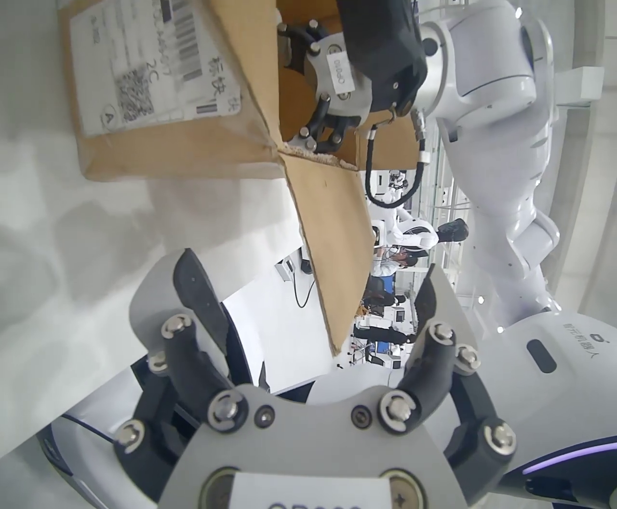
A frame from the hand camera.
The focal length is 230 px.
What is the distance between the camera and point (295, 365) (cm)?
224.5

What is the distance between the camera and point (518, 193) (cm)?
27.2

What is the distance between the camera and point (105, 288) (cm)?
17.9

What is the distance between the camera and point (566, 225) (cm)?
374.4

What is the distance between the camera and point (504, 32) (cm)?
17.4

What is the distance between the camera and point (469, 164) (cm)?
27.5

